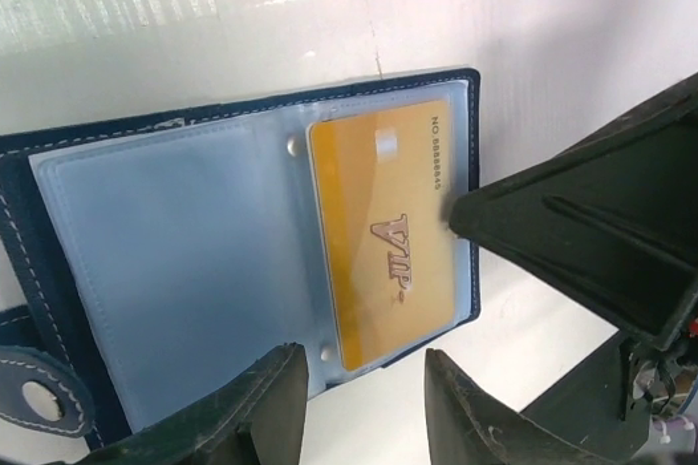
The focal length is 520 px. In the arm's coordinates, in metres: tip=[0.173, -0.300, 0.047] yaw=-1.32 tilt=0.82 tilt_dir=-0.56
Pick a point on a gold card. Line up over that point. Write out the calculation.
Gold card: pixel (380, 162)
Going straight down, the gripper lands at: (310, 321)
Error right in the image ~ 0.026 m
Error up in the image ~ 0.049 m
Image right, in the arm's axes = (cos(yaw), sin(yaw)) = (cos(-1.32), sin(-1.32)) = (0.248, -0.969)
Image up, in the arm's axes = (-sin(yaw), cos(yaw)) = (0.969, 0.248)
Move = error right * image right + error up * image up = 0.026 * (0.248, -0.969) + 0.049 * (0.969, 0.248) = (0.054, -0.013) m
New position = tip + move = (0.173, -0.300) + (0.054, -0.013) = (0.227, -0.313) m
Length of the move = sqrt(0.054**2 + (-0.013)**2) = 0.056 m
Already lined up (within 0.02 m)? 0.056 >= 0.02, so no
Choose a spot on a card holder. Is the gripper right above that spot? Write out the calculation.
Card holder: pixel (165, 235)
Going straight down, the gripper lands at: (310, 321)
Error right in the image ~ -0.042 m
Error up in the image ~ 0.034 m
Image right, in the arm's axes = (cos(yaw), sin(yaw)) = (cos(-1.32), sin(-1.32)) = (0.248, -0.969)
Image up, in the arm's axes = (-sin(yaw), cos(yaw)) = (0.969, 0.248)
Move = error right * image right + error up * image up = -0.042 * (0.248, -0.969) + 0.034 * (0.969, 0.248) = (0.023, 0.049) m
New position = tip + move = (0.173, -0.300) + (0.023, 0.049) = (0.196, -0.251) m
Length of the move = sqrt(0.023**2 + 0.049**2) = 0.054 m
Lined up (within 0.02 m)? 0.054 >= 0.02, so no
